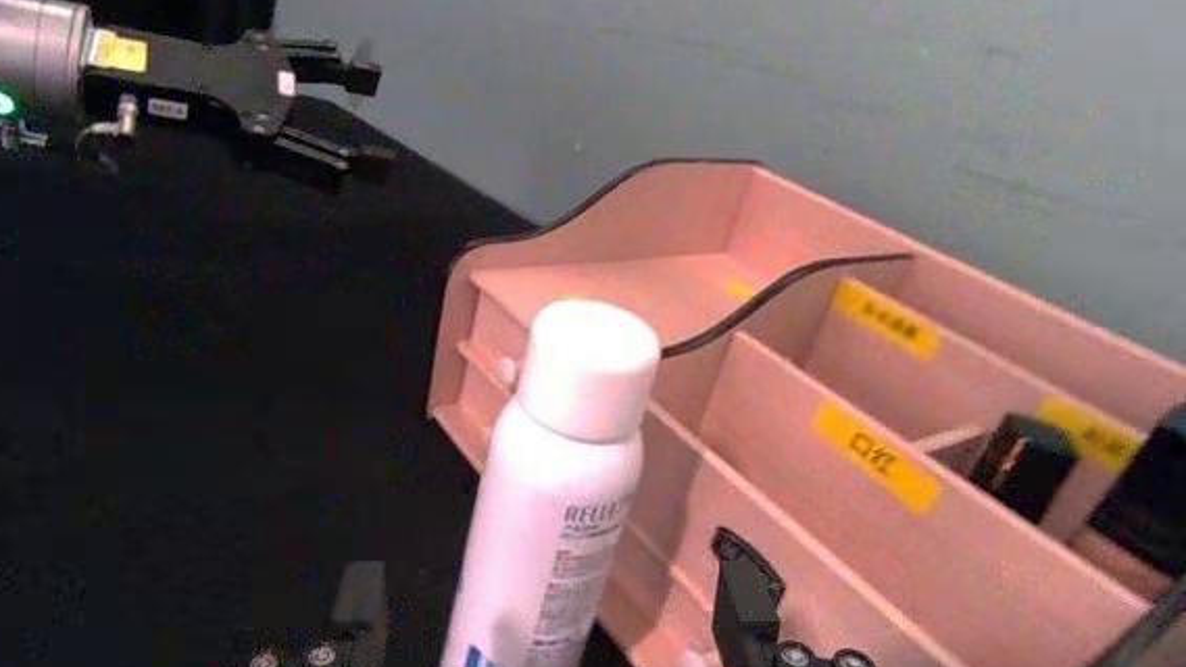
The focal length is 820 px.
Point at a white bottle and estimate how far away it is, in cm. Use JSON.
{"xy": [553, 515], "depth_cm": 22.1}
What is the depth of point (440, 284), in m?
0.563
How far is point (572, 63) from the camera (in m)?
0.649
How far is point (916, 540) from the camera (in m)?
0.273
